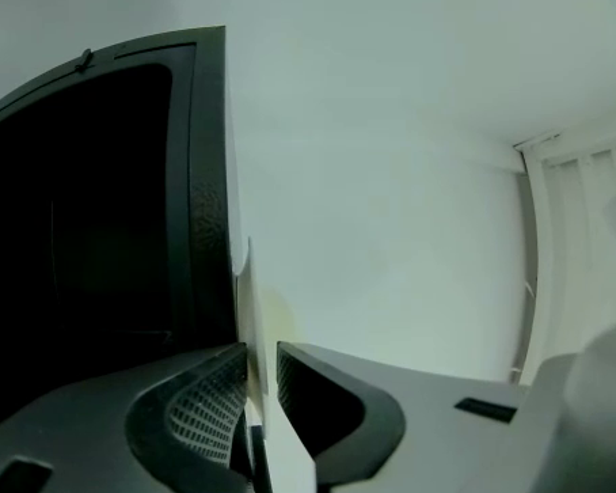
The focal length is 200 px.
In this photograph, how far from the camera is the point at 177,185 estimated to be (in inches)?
3.34

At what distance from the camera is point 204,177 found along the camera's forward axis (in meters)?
0.089

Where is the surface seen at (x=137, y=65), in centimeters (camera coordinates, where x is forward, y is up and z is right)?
(7.5, 11.9, -10.3)

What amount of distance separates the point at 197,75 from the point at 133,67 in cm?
5.0

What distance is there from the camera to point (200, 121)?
89 millimetres

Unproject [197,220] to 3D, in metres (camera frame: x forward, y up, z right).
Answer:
(0.087, 0.012, -0.052)

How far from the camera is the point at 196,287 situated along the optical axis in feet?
0.313

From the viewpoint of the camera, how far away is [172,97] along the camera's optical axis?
8.4cm

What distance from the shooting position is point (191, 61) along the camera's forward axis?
8.7cm

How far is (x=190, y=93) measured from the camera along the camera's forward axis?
0.286 ft

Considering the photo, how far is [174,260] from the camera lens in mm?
86

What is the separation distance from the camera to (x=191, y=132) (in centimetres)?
8.7

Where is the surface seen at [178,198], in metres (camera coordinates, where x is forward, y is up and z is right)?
(0.085, 0.023, -0.062)
